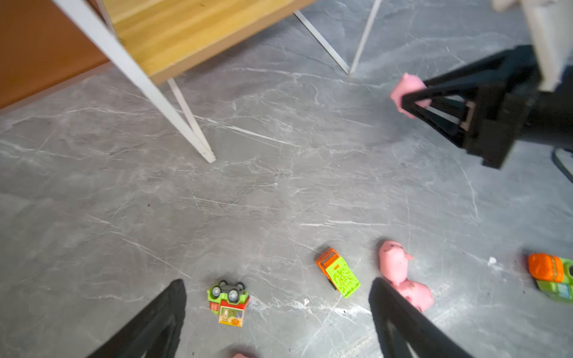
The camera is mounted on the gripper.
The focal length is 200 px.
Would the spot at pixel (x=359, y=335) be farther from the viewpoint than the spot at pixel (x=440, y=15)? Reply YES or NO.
NO
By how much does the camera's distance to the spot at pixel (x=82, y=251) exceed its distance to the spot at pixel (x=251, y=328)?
1.5 inches
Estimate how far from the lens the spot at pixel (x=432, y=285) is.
10.2 inches
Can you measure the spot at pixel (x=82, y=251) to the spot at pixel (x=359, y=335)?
15.5 inches
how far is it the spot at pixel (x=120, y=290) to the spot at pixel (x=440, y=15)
27.7 inches
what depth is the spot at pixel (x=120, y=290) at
10.8 inches
